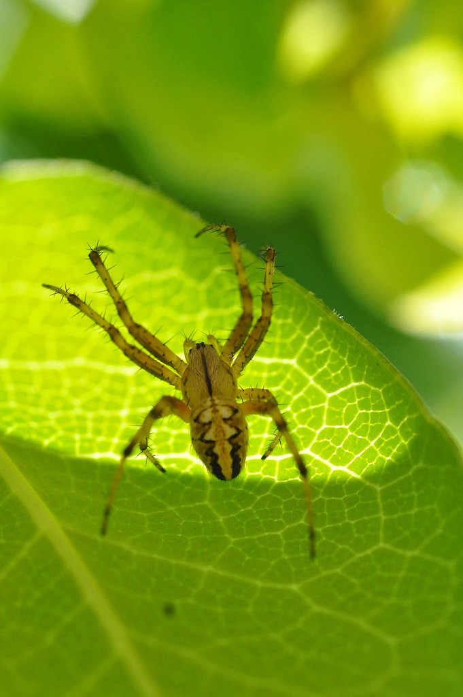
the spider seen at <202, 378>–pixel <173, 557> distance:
16 mm
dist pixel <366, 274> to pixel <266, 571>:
25 mm
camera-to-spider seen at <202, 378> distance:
62 mm
